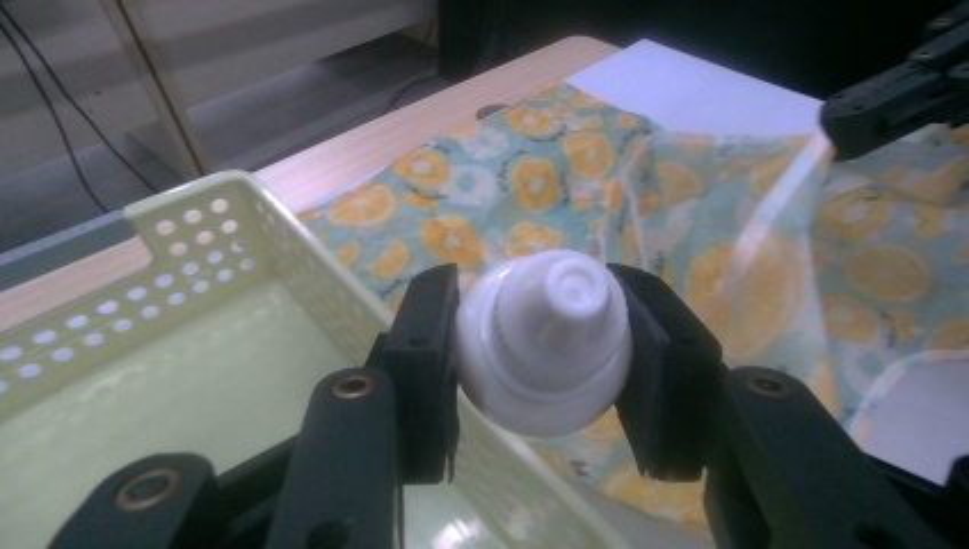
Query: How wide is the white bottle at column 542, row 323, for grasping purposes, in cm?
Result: Just about 2.9 cm.
